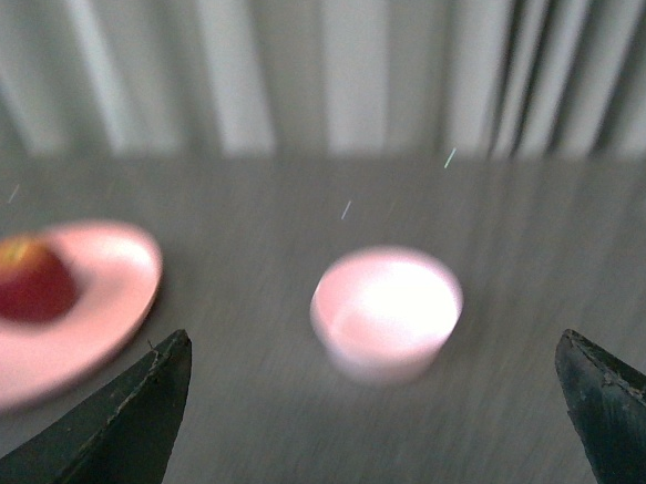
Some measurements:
### After a vertical flip of this frame, where would the plate located at (47,354) appear: left or right?
Left

### Is the statement 'the apple located at (28,281) is to the right of the gripper, as the camera sees it' true or false?
False

